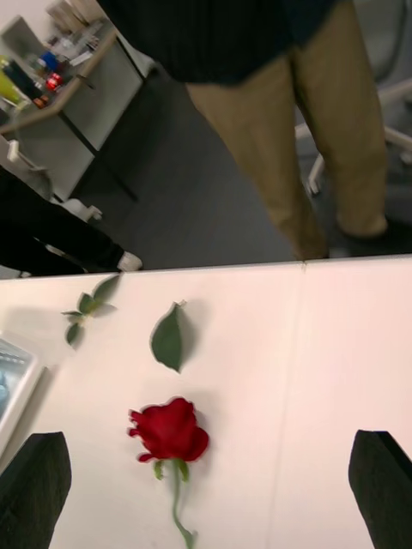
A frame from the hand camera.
### From the viewpoint of this shot, is point 399,119 under 300 centimeters away?
1: Yes 2: No
1

### Work out how far point 39,99 is from the camera's viewpoint.
1: 176 centimeters 2: 343 centimeters 3: 90 centimeters
1

### Let me know the depth of point 156,133.
1: 79 centimeters 2: 253 centimeters 3: 142 centimeters
2

### Tell me the distance from the camera to point 137,422.
1: 39 centimeters 2: 9 centimeters 3: 15 centimeters 4: 24 centimeters
1

### Tell me the distance from the viewpoint to point 48,243.
1: 149 centimeters 2: 70 centimeters
1

### Depth estimate for point 287,491, please.
1: 54 centimeters 2: 13 centimeters 3: 34 centimeters 4: 21 centimeters
3

